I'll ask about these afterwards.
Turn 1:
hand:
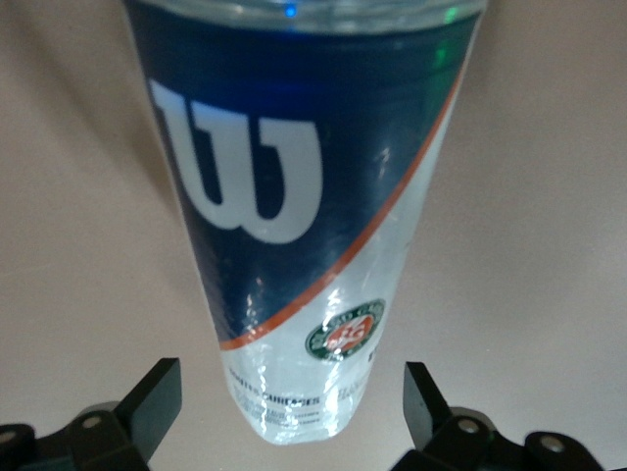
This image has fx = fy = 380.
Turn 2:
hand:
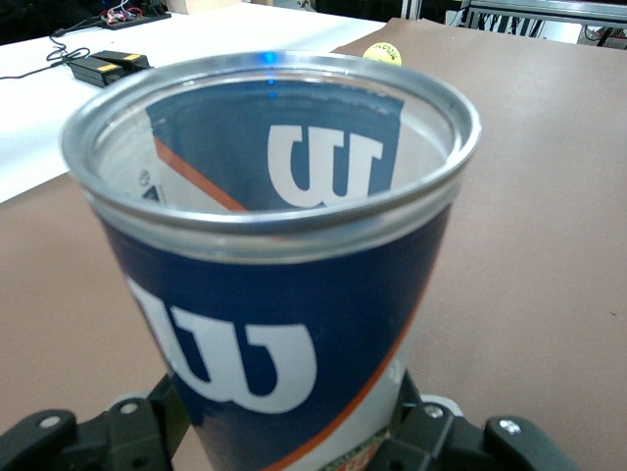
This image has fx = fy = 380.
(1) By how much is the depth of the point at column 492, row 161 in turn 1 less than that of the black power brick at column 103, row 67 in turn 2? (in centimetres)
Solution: 48.7
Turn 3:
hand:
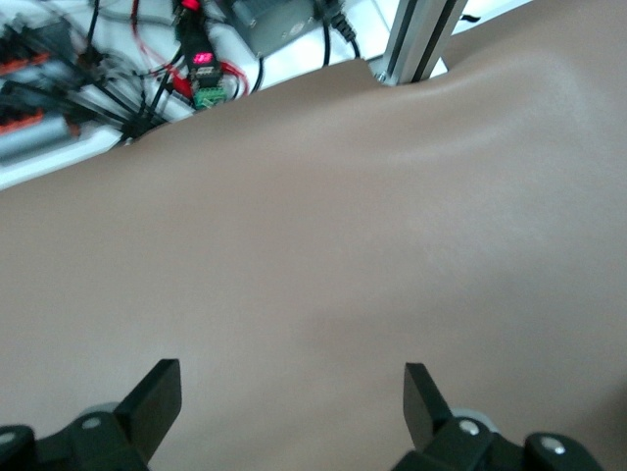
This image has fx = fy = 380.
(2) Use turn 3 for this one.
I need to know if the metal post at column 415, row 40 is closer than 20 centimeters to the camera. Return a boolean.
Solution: False
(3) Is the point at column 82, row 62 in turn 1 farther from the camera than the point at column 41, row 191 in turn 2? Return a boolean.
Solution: False
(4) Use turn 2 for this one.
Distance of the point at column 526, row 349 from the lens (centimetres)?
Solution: 27.3
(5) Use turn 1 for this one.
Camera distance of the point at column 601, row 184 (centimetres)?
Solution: 18.4
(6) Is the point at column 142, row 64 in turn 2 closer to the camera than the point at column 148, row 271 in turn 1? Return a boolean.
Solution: False
